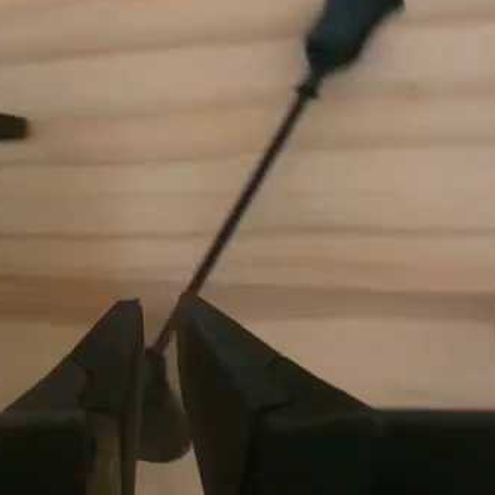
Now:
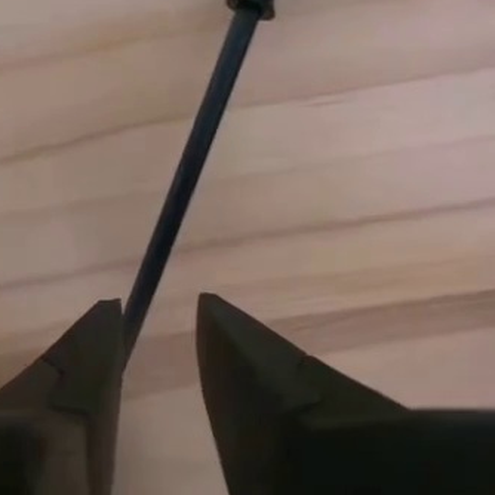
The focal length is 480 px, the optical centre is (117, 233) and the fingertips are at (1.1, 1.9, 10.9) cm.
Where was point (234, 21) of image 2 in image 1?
[294, 98]
